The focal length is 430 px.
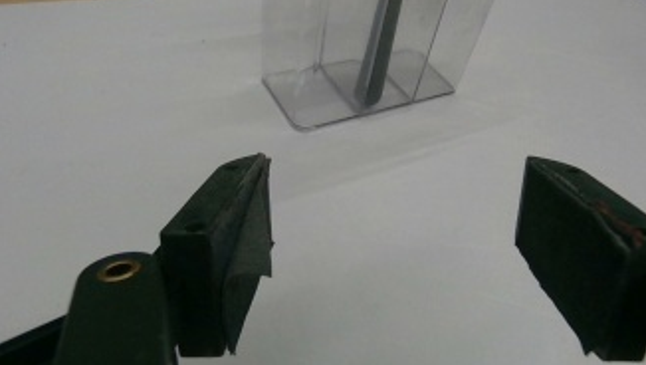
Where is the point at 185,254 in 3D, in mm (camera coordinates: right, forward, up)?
(-22, 71, -12)

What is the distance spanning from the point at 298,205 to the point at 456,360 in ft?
0.33

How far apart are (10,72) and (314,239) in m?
0.20

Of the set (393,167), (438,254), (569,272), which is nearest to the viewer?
(569,272)

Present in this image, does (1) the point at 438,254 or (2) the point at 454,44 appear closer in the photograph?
(1) the point at 438,254

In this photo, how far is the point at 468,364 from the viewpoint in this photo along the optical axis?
0.17m

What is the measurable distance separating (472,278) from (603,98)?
235 mm

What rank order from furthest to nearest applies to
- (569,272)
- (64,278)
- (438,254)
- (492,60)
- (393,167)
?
(492,60)
(393,167)
(438,254)
(64,278)
(569,272)

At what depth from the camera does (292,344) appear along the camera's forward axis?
0.17m

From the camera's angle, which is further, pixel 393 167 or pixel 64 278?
pixel 393 167

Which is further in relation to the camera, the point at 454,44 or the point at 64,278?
the point at 454,44

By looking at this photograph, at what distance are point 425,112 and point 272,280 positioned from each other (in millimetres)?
159

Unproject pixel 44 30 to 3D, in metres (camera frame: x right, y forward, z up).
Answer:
(-0.181, 0.286, 0.099)

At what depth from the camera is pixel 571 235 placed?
0.258ft

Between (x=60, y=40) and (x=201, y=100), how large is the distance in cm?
10.6

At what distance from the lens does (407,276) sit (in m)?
0.19

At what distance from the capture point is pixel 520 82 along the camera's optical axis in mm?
327

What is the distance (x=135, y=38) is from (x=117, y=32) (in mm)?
14

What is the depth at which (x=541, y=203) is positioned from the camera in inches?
3.49

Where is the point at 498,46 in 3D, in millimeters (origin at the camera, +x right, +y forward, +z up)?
(155, 365, 120)

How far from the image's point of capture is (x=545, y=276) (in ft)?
0.29

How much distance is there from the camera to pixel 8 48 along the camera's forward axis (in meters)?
0.27

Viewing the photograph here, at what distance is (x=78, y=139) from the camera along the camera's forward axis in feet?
0.74
